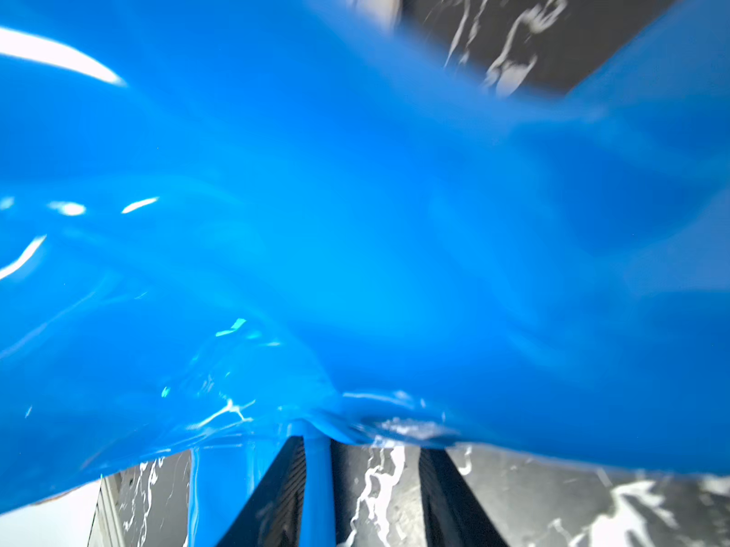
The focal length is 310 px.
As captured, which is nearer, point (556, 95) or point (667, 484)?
point (667, 484)

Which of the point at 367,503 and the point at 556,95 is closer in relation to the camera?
the point at 556,95

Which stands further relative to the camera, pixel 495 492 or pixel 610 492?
pixel 495 492

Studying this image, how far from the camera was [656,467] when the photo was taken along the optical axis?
0.372ft

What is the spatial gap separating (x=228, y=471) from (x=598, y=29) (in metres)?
0.356

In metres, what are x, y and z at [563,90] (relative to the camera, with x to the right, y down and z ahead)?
(0.094, -0.081, 0.147)

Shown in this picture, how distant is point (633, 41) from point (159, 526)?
1.911 ft

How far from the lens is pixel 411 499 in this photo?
170 mm

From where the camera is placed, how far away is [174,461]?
0.363 metres

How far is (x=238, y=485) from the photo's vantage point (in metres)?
0.248

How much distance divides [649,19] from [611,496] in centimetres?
18.2

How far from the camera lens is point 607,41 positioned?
0.452 ft

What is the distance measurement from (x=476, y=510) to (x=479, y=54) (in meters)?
0.200

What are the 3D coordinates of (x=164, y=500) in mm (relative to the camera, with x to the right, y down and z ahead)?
(-245, 259, 370)

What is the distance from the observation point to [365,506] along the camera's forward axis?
189 millimetres

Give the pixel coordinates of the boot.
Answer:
(363, 237)

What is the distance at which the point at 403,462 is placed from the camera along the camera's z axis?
0.575 feet

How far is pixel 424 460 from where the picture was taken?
0.083 m
